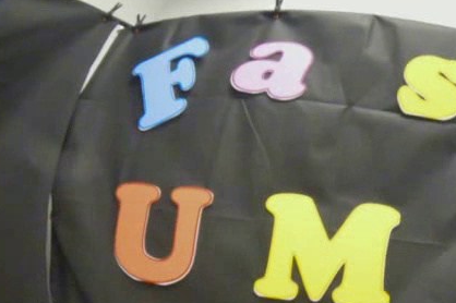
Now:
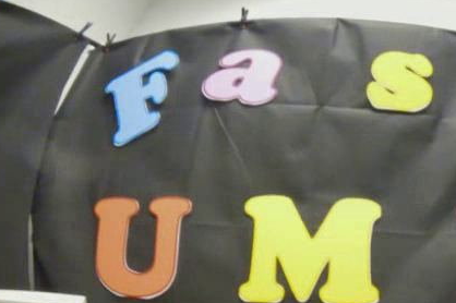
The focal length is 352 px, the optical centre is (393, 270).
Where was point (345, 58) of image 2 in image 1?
[378, 58]
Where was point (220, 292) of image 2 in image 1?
[236, 285]
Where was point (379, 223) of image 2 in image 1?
[396, 231]
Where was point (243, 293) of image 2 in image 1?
[258, 288]
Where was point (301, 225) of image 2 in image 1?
[320, 225]
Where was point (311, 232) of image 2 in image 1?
[329, 234]
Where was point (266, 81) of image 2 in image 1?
[296, 76]
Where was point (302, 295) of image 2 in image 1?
[315, 295]
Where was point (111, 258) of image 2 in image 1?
[130, 243]
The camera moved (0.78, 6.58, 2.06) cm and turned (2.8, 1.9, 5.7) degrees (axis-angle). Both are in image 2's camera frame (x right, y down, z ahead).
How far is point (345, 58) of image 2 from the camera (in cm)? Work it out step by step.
In image 1: (378, 58)
Lens distortion: too large to triangulate
Estimated depth ≈ 89.8 cm
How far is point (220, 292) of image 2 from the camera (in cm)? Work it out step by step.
In image 1: (236, 285)
Lens distortion: too large to triangulate
Estimated depth ≈ 79.7 cm
